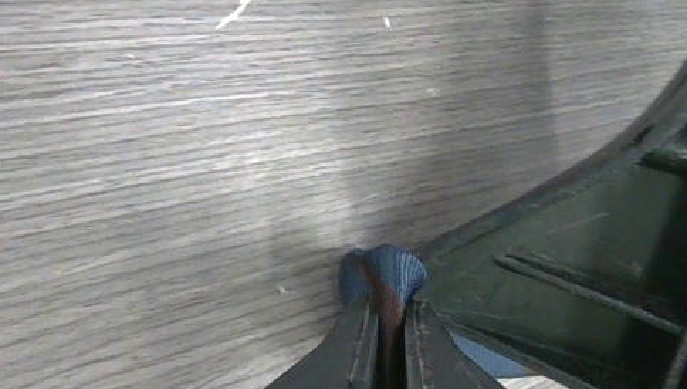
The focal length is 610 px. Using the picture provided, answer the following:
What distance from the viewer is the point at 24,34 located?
0.488 ft

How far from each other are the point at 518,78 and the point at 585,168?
7.4cm

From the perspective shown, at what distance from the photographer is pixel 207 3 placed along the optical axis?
0.547 feet

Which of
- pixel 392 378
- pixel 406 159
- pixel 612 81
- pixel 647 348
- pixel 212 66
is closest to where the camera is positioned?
pixel 392 378

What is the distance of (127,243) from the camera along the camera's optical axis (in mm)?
157

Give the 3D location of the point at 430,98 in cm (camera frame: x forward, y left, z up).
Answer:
(19.5, -2.8, 3.0)

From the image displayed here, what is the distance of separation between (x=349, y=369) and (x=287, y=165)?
87mm

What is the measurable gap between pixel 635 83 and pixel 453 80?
0.088 m

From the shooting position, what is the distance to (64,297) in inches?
5.91

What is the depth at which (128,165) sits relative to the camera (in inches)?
6.19

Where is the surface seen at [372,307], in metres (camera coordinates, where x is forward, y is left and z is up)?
(0.125, -0.006, -0.023)

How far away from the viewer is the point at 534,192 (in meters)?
0.151

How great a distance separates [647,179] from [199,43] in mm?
117

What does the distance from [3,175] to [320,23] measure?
0.090m

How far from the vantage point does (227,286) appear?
16.7cm

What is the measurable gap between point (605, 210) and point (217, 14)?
111 mm

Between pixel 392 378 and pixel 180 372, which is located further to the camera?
pixel 180 372

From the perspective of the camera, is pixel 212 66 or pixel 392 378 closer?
pixel 392 378

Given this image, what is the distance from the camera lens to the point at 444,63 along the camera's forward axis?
198 mm

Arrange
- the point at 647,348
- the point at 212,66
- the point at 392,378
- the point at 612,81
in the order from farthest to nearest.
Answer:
the point at 612,81
the point at 212,66
the point at 647,348
the point at 392,378

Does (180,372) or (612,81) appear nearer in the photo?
(180,372)

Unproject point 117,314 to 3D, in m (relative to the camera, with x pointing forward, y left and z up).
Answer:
(0.155, 0.056, -0.030)

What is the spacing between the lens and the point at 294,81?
17.6cm
